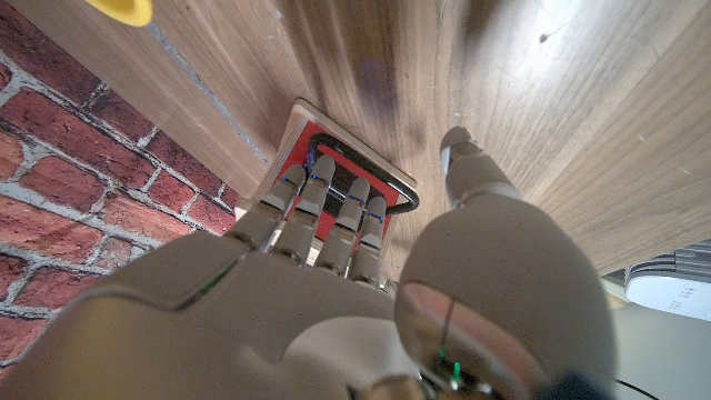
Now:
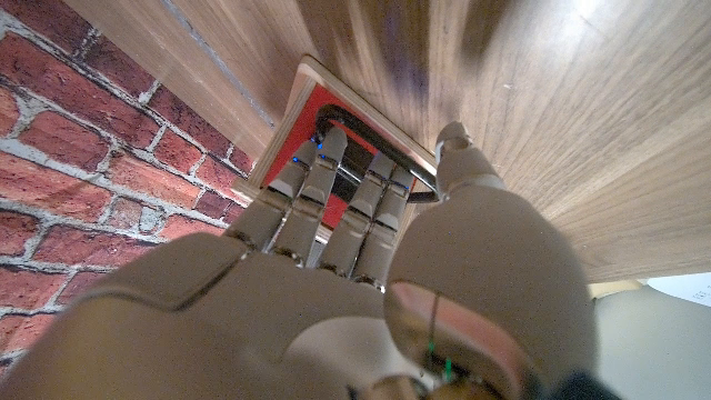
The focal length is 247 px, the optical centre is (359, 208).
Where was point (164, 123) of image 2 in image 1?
[160, 165]
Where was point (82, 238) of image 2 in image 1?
[68, 280]
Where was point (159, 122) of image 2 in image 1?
[155, 164]
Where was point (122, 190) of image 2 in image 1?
[114, 230]
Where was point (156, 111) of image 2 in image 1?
[153, 154]
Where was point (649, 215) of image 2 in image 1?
[585, 211]
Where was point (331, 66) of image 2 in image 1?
[320, 106]
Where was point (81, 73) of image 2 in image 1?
[86, 122]
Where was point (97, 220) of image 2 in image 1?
[85, 261]
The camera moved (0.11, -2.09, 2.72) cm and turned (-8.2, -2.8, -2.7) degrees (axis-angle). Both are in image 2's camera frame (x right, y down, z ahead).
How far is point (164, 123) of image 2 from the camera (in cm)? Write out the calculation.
In image 1: (160, 165)
Lens distortion: small
Without the rotation = (160, 165) rotated by (8.2, 2.8, 2.7) degrees = (175, 121)
Parallax in x = 175 - 164 = 11 px
Pixels from centre = 175 - 359 = -184 px
Depth = (focal length · move right - pixels from centre · move ahead) / parallax = (247 · 0.11 - (-184) · 2.72) / 11 = (27.17 - (-500.48)) / 11 = 527.65 / 11 = 48.0 cm
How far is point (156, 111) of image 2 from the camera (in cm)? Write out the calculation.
In image 1: (153, 154)
Lens distortion: small, but non-square pixels can throw off triangulation
Depth by eye ≈ 45.6 cm
